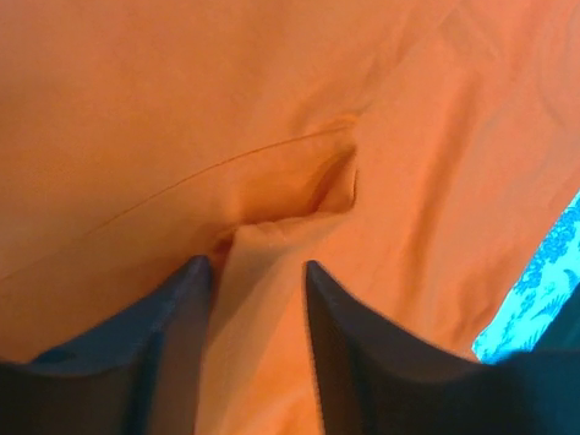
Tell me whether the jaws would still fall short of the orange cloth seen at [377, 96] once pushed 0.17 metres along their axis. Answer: No
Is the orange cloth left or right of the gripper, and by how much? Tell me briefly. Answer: It comes to 0.047 metres right.
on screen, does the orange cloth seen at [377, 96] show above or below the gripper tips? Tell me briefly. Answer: The orange cloth seen at [377, 96] appears above the gripper tips in the image.
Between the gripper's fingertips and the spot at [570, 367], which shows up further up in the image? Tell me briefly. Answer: In the image, the gripper's fingertips appear further up.
